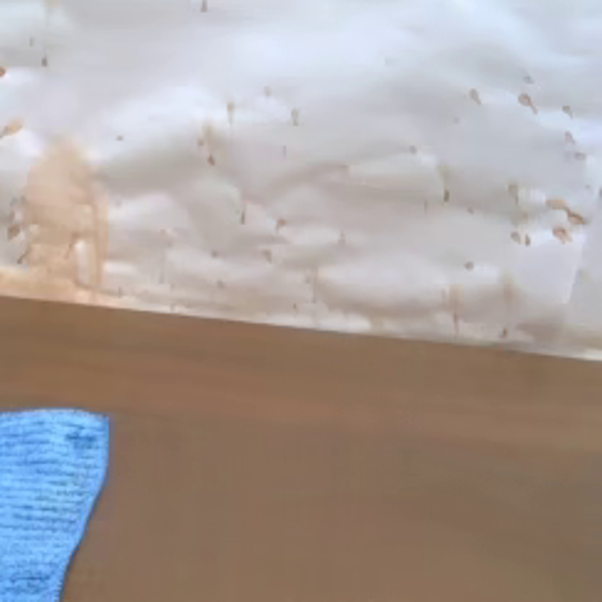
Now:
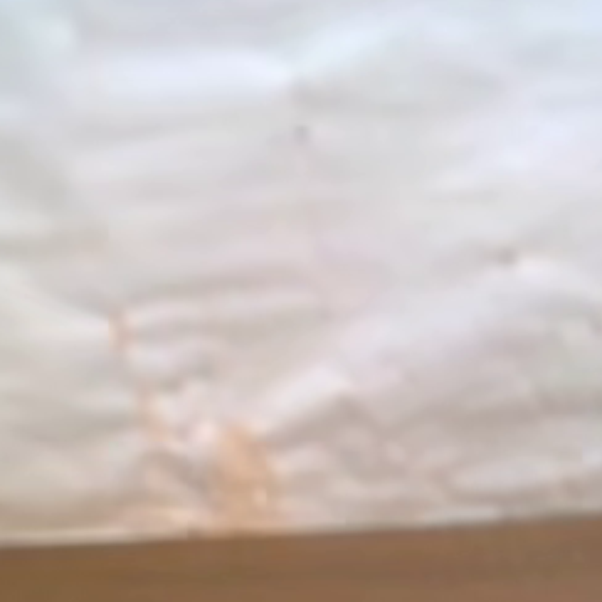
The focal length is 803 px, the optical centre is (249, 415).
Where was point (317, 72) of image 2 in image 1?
out of view
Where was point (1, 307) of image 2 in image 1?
out of view
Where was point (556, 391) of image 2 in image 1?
[463, 173]
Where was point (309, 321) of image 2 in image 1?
[185, 11]
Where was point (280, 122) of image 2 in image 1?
out of view
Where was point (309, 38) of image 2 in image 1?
out of view
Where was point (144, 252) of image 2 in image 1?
out of view
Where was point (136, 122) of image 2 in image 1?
out of view
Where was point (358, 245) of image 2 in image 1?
out of view
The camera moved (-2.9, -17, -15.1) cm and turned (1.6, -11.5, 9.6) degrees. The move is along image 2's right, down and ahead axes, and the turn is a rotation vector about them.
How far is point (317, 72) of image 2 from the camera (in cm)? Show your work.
In image 1: out of view, so can't triangulate
Depth ≈ 59.6 cm
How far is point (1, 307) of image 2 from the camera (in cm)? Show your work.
In image 1: out of view, so can't triangulate
Depth ≈ 70.4 cm
